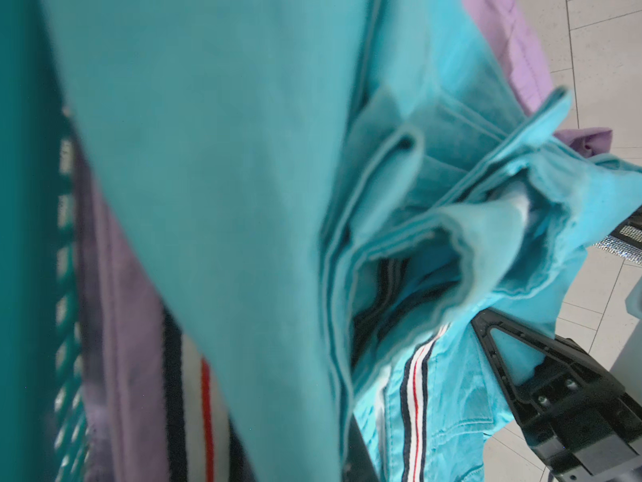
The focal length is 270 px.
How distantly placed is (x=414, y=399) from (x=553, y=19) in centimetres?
36.2

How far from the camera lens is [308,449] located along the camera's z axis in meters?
0.063

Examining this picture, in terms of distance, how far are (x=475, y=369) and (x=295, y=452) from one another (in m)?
0.201

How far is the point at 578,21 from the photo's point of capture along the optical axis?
260 mm

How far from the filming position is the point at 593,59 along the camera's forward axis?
28.9cm

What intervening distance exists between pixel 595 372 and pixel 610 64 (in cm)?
30.7

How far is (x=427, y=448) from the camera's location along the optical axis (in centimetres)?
15.6

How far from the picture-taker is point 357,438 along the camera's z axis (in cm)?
6.9

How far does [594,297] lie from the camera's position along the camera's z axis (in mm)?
639

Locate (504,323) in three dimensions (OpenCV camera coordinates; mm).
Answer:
(147, 62, 211)

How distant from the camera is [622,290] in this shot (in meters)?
0.606

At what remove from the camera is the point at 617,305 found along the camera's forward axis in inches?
23.97

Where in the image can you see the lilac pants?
(126, 334)

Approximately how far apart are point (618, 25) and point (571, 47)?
0.126ft

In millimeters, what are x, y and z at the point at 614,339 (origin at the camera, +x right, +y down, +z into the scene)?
(678, 213, 603)
